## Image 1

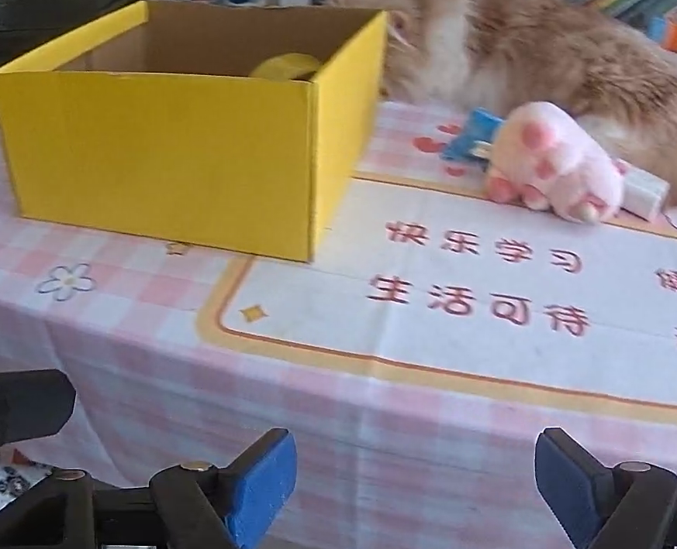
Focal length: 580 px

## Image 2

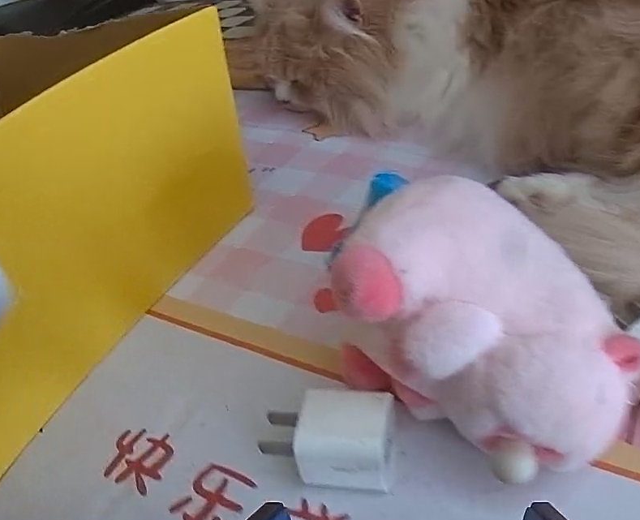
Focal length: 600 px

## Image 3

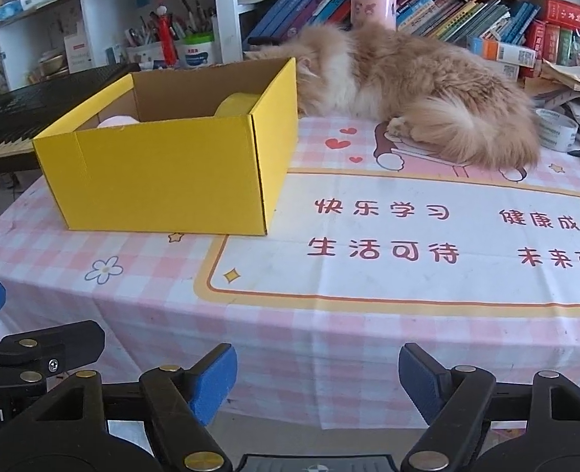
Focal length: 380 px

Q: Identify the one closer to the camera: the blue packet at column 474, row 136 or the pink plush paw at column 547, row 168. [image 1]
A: pink plush paw
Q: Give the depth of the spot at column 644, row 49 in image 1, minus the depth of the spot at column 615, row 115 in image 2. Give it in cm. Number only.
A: 22.7
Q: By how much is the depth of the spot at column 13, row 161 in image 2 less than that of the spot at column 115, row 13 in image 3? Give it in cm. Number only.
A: 66.4
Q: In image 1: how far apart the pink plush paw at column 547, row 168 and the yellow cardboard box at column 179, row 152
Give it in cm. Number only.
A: 25.1
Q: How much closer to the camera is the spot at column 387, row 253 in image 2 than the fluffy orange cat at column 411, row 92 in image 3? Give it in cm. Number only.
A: 33.1
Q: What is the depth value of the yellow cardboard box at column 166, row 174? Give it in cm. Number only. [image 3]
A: 32.1
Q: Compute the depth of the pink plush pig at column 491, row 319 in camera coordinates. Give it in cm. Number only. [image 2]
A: 16.5
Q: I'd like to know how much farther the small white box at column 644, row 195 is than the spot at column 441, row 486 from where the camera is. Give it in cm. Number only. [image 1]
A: 12.6
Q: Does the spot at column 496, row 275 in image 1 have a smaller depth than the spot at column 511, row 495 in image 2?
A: no
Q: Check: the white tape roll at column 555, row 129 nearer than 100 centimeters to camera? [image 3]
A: yes
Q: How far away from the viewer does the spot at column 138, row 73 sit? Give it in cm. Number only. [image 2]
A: 24.3
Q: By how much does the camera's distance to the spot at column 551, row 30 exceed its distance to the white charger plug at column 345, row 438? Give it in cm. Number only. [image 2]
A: 11.8
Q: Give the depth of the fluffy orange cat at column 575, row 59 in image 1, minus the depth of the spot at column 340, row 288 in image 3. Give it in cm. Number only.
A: 19.6
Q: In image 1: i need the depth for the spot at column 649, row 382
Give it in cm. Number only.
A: 29.1
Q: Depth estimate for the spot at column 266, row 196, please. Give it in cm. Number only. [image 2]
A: 34.7
